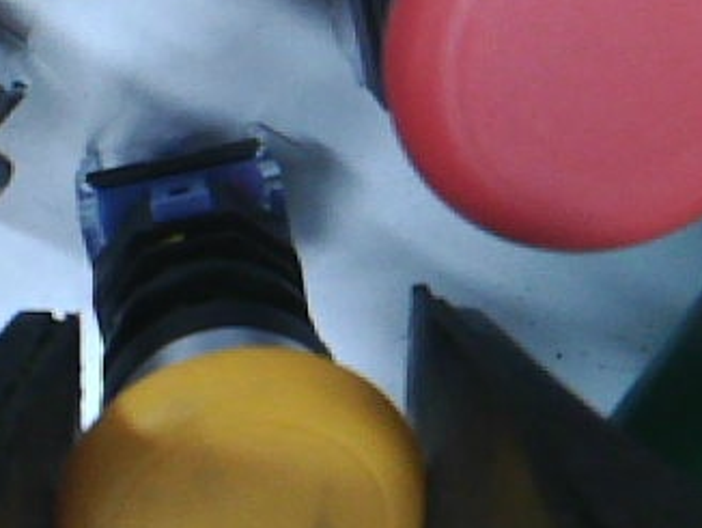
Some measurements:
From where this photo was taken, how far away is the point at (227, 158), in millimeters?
155 millimeters

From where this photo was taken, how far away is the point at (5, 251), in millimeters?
171 millimeters

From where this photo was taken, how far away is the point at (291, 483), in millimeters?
108 millimeters

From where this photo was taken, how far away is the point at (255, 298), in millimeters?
134 millimeters

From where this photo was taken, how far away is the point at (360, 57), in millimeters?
140 millimeters

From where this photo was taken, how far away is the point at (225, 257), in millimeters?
140 millimeters

